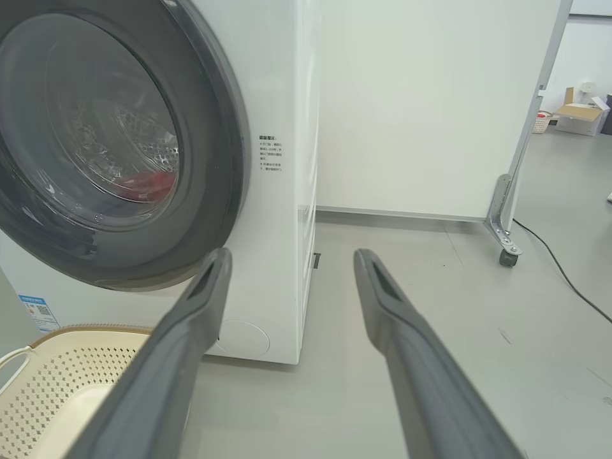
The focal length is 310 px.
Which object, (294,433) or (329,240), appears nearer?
(294,433)

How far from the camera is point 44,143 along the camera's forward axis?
0.465m

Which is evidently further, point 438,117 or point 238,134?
point 438,117

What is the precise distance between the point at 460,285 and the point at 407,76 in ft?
1.913

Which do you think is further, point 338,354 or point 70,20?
point 338,354

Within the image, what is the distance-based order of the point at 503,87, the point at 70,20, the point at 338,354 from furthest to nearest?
the point at 503,87
the point at 338,354
the point at 70,20

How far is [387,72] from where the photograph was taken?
2.918ft

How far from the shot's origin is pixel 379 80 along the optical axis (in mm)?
900

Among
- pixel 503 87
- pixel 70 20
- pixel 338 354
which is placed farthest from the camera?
pixel 503 87

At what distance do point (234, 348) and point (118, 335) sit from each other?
0.210 metres

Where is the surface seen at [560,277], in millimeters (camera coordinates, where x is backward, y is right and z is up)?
(-906, 712, -136)

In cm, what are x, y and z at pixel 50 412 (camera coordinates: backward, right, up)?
(-46.2, -43.9, -31.2)

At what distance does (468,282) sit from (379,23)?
0.719 m

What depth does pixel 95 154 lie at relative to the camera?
0.471m

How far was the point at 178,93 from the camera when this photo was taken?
1.135 ft

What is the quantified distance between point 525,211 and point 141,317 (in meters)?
1.412

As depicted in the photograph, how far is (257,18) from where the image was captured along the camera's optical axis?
338 mm

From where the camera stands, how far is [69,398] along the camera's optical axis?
19.64 inches

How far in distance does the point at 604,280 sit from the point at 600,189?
2.964 feet

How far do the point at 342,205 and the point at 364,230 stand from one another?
0.450 feet

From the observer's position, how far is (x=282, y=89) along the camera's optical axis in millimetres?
366

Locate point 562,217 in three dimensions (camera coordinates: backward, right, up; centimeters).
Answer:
(-125.4, 98.0, 4.3)

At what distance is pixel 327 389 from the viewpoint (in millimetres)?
572
